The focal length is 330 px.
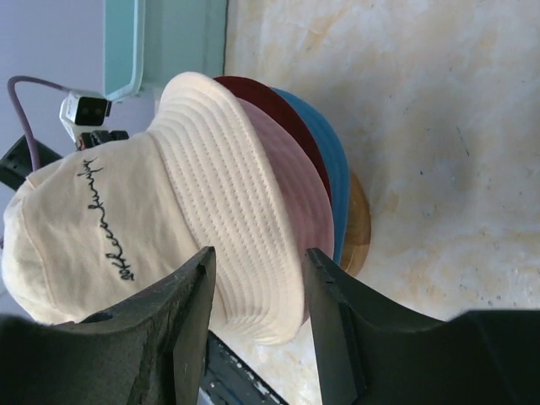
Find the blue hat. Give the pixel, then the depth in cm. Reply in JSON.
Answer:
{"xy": [336, 160], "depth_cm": 25.5}

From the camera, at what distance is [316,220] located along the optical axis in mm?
228

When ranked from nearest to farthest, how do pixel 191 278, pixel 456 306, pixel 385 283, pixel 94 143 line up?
pixel 191 278, pixel 456 306, pixel 385 283, pixel 94 143

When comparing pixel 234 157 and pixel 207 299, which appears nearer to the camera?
pixel 207 299

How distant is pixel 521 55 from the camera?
21.4 centimetres

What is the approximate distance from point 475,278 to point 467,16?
0.19 metres

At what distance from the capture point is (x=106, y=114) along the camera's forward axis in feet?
1.50

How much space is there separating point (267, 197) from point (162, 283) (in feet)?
0.30

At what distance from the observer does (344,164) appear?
0.849 feet

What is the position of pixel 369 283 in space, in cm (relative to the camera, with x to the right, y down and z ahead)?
(9.6, 7.5, 31.7)

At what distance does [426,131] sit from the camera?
10.53 inches

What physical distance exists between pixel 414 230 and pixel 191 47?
39.7 cm

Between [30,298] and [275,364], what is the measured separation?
13.11 inches

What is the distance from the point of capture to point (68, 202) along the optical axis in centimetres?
19.5

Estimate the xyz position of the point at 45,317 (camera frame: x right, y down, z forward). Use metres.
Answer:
(-0.134, 0.067, 0.195)

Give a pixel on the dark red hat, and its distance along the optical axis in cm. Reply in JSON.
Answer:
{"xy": [252, 89], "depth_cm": 25.2}

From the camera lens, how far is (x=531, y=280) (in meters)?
0.21

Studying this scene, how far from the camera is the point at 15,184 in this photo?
42.8cm

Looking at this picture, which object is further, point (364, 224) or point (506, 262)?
point (364, 224)

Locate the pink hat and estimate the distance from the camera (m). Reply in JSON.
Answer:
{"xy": [308, 198], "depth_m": 0.224}
